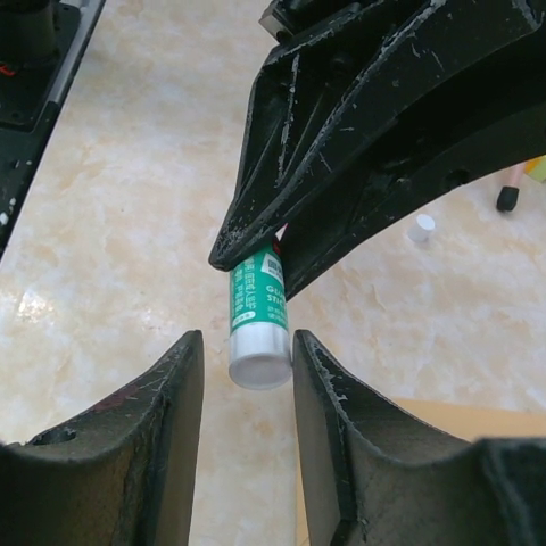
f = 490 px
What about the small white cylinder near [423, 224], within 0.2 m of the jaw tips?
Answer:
no
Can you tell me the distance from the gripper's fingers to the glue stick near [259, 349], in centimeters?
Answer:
Distance is 0.7 cm.
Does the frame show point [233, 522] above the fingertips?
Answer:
No.
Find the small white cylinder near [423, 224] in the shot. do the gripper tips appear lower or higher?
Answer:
In the shot, the gripper tips appear lower than the small white cylinder near [423, 224].
